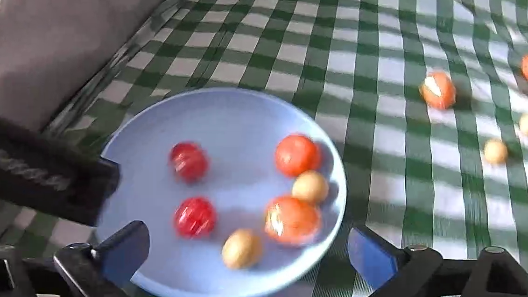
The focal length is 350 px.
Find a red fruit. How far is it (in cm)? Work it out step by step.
Pixel: (195, 219)
Endpoints: (174, 217), (216, 217)
Size in pixels = 216 − 174 = 42 px
Real size ≈ 3.0 cm
Depth = focal length × real size / size in pixels = 350 × 3.0 / 42 = 25.0 cm
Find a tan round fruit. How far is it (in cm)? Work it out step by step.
Pixel: (242, 251)
Endpoints: (221, 252), (262, 244)
Size in pixels = √((262 − 221)² + (252 − 244)²) = 42 px
Real size ≈ 2.8 cm
Depth = focal length × real size / size in pixels = 350 × 2.8 / 42 = 23.3 cm
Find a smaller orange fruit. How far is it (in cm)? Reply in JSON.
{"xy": [439, 90], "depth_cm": 33.2}
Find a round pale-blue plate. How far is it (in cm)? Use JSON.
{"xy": [239, 126], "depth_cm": 31.5}
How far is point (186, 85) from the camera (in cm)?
36.7
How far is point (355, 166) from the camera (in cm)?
29.9
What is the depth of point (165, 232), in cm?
25.0
